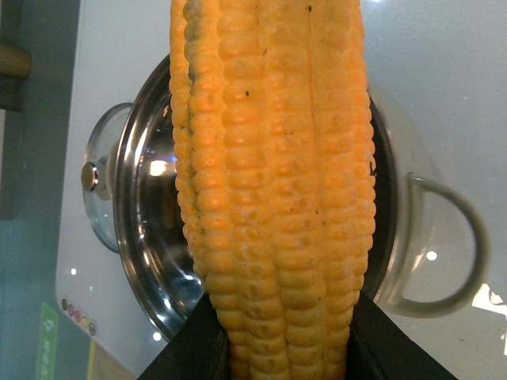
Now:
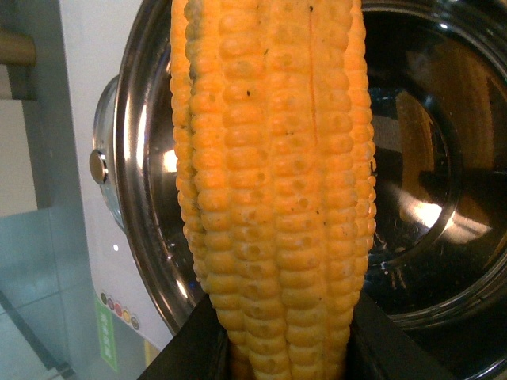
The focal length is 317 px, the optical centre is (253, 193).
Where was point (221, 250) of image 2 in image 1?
moved
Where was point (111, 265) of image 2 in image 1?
[79, 271]
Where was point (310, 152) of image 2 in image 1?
moved
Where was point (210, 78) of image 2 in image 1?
moved
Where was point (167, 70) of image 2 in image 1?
[166, 111]
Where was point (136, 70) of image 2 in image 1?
[144, 107]
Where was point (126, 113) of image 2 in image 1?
[131, 135]
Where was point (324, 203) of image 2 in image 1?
moved
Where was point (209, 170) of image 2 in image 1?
moved
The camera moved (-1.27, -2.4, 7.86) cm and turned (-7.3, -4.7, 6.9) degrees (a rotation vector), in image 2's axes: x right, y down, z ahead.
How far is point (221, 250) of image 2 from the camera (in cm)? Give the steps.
Match in image 1: it moved, so can't triangulate
Depth by eye ≈ 6.6 cm
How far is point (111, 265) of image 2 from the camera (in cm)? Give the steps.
Match in image 1: (79, 271)
Lens distortion: small
With the camera's turn undone = (79, 271) rotated by (7.3, 4.7, -6.9) degrees = (123, 245)
Disparity in y = 245 − 265 = -20 px
Pixels from centre = 245 − 193 = 52 px
Depth = (focal length × move down − pixels from centre × move ahead) / disparity = (317 × (-2.4) − 52 × 7.86) / (-20) = (-760.8 − 408.72) / (-20) = -1169.52 / (-20) = 58.5 cm
